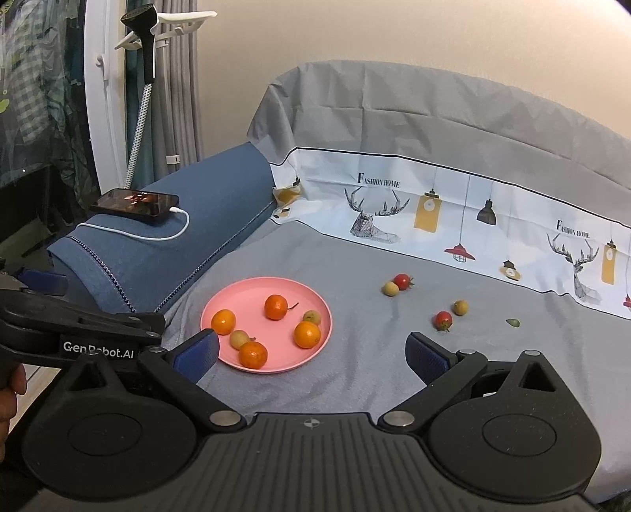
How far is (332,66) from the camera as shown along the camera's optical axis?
69.7 centimetres

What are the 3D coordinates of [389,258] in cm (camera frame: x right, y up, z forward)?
(16.6, 1.1, 63.4)

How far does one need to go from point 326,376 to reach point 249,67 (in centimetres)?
104.6

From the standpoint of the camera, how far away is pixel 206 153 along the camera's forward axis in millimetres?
1147

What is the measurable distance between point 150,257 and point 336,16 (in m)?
0.906

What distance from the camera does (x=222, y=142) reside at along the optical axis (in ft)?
3.603

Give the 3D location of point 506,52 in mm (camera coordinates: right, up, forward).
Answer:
(576, 633, 565)

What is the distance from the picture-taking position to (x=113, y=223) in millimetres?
384

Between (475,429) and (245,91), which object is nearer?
(475,429)

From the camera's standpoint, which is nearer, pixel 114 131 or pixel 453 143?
pixel 453 143

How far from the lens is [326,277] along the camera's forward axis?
1.879ft

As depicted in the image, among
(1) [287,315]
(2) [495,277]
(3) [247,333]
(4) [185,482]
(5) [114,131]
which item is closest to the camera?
(4) [185,482]

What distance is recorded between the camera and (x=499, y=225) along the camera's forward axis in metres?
0.680

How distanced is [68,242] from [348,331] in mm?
464

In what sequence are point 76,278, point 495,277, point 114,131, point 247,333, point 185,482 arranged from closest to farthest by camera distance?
1. point 185,482
2. point 76,278
3. point 247,333
4. point 495,277
5. point 114,131

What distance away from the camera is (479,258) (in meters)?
0.638

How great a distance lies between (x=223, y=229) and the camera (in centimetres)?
57.4

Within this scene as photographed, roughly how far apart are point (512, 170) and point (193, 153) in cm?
113.3

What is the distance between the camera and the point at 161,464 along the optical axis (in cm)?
3.9

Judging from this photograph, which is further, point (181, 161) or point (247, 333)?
point (181, 161)

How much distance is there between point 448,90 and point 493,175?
0.257 metres

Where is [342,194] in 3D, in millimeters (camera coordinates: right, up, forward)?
(80, 196, 815)

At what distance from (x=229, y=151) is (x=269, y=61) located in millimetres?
431
